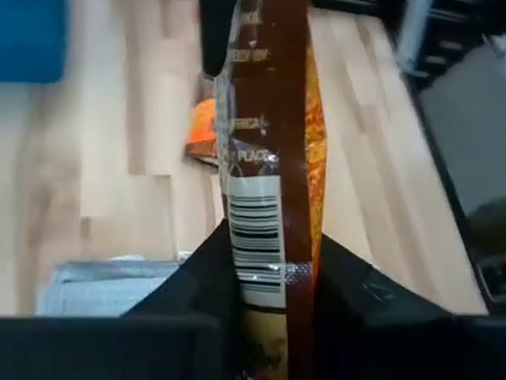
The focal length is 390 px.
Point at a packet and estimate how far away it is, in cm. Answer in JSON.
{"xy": [269, 126], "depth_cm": 6.7}
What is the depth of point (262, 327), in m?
0.072
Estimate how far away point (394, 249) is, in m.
0.453
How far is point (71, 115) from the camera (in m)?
0.403
